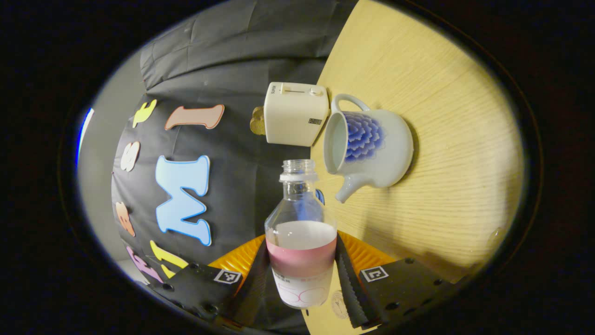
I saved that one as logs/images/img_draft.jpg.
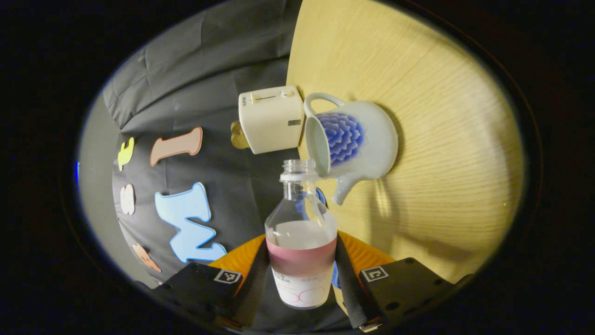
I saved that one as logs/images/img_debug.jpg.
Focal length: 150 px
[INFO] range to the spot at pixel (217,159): 50 centimetres
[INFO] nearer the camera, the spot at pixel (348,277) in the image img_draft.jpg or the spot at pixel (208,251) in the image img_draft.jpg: the spot at pixel (348,277) in the image img_draft.jpg
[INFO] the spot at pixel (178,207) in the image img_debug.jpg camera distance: 43 centimetres
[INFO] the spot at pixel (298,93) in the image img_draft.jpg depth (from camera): 32 centimetres
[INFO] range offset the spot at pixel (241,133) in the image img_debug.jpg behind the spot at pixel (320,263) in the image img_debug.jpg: 30 centimetres
